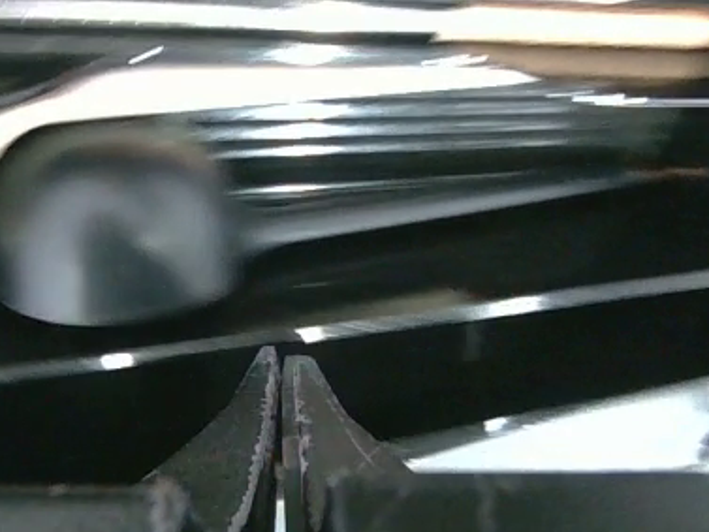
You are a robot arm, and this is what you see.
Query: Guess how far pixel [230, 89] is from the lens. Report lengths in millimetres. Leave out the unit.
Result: 151
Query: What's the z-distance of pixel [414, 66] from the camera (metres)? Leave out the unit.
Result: 0.169
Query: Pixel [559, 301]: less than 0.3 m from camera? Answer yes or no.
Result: Yes.
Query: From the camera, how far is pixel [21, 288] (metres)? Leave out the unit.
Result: 0.120
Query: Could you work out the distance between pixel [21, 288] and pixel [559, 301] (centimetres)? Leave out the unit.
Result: 12.0
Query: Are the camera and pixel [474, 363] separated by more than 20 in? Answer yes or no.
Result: No.
